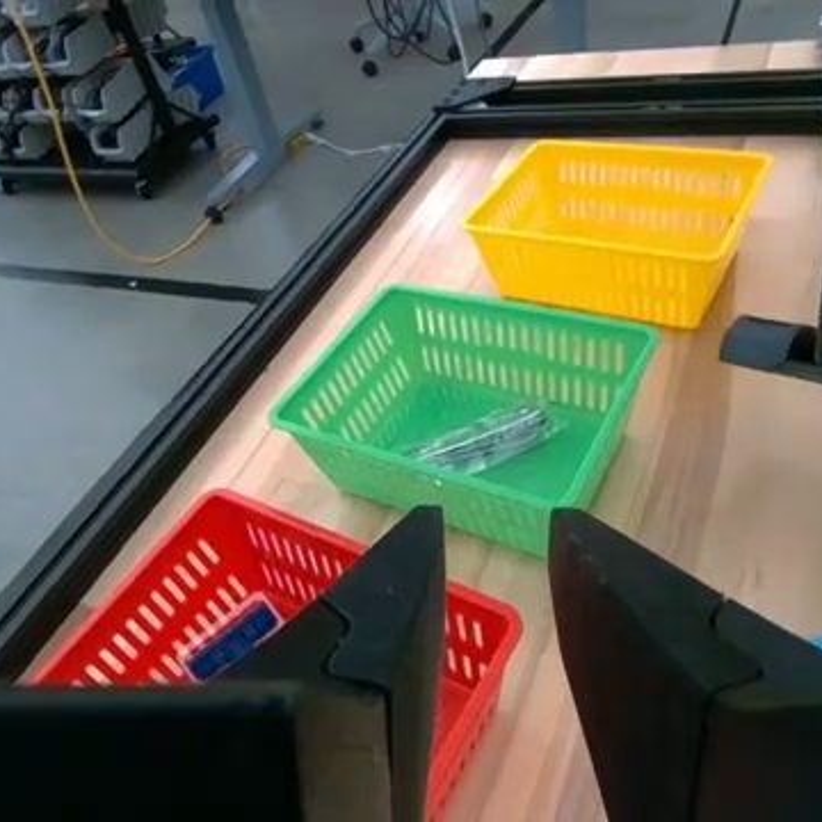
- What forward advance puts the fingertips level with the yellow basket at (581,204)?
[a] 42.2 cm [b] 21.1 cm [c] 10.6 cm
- a
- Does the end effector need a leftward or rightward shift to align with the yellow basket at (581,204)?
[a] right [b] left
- a
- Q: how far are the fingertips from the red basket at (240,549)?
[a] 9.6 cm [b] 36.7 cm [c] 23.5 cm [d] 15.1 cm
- c
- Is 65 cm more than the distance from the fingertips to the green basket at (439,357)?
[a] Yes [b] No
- a
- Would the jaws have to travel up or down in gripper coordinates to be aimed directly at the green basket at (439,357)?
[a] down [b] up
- a
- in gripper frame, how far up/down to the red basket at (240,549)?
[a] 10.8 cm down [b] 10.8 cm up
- a
